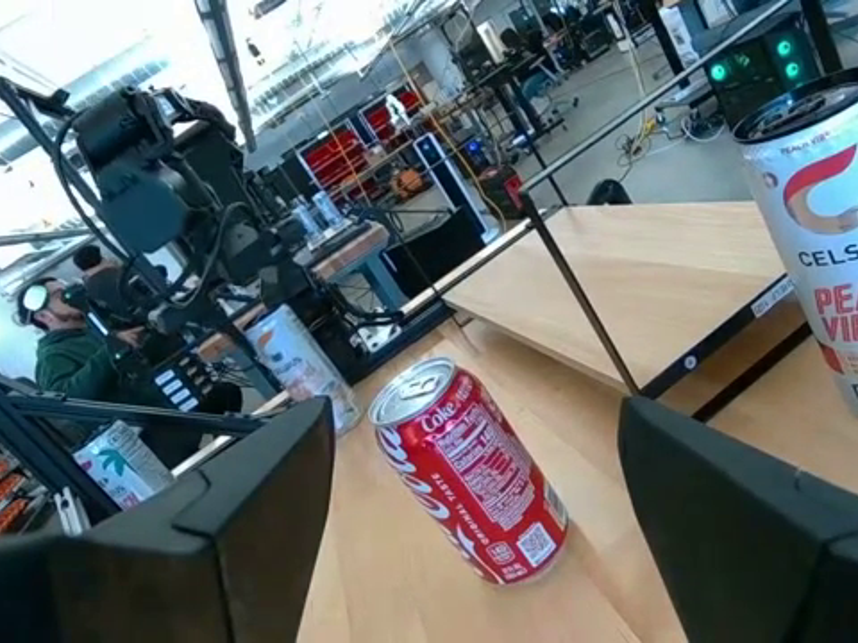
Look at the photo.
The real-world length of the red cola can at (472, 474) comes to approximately 132 mm.
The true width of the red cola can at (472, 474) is 60 mm.
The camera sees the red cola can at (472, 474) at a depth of 292 mm.
